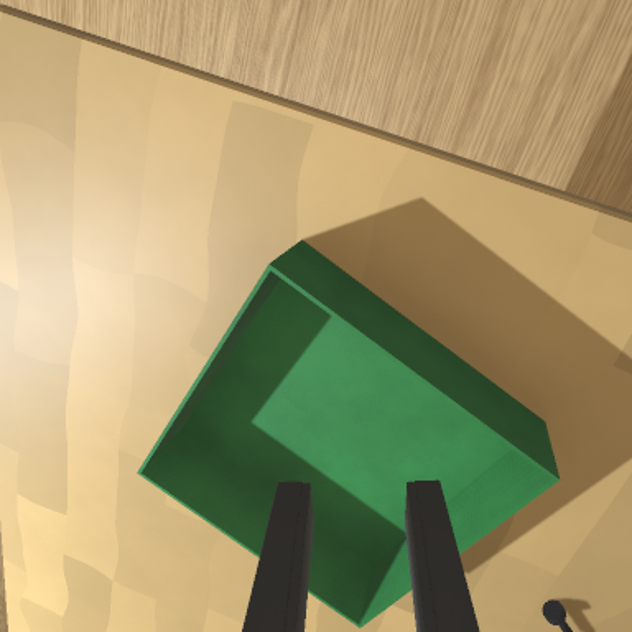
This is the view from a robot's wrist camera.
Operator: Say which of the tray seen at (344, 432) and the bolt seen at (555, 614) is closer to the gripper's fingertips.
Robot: The tray
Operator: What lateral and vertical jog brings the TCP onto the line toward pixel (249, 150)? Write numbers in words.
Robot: Left: six centimetres, up: five centimetres
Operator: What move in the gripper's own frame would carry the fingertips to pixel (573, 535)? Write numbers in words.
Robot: Right: fourteen centimetres, down: seventeen centimetres, forward: twelve centimetres
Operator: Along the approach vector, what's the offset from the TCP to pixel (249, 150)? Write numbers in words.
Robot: Eighteen centimetres
